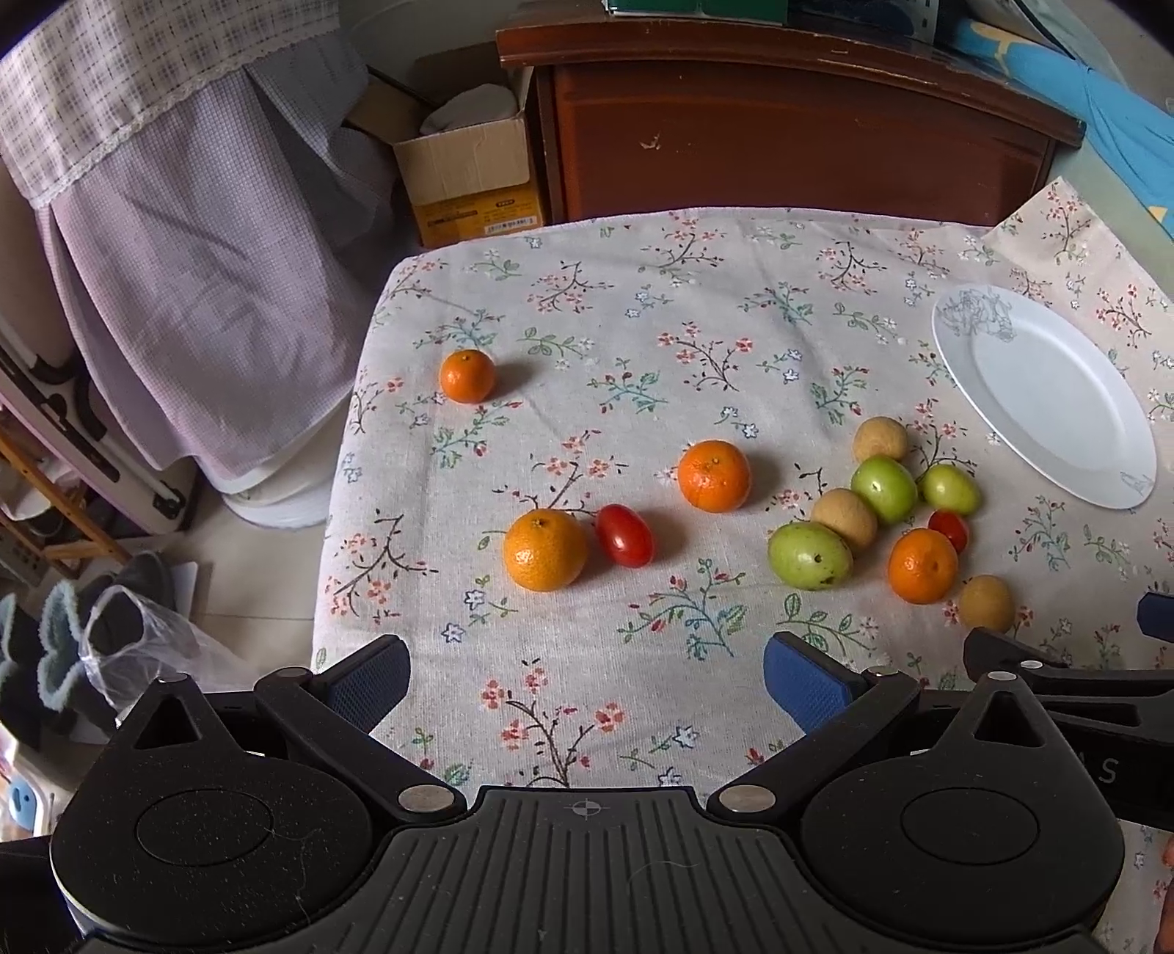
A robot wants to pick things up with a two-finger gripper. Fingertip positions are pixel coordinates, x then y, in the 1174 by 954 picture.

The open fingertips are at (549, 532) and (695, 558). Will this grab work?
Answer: No

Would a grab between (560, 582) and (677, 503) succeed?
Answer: No

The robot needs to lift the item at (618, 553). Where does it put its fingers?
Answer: [[596, 498], [656, 597]]

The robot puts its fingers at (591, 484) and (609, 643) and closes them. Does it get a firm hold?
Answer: No

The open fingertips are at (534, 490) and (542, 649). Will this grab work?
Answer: Yes

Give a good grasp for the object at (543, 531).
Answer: [[533, 632], [561, 500]]

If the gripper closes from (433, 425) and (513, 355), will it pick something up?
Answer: Yes

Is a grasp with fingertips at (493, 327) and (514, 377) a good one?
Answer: No

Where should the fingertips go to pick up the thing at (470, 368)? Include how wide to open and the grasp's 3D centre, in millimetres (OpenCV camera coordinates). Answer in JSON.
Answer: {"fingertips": [[433, 412], [511, 365]], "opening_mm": 51, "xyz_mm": [-63, -65, 290]}

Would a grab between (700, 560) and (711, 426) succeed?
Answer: Yes

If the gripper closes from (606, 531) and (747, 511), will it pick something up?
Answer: No

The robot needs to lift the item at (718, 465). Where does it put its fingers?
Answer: [[643, 495], [776, 475]]

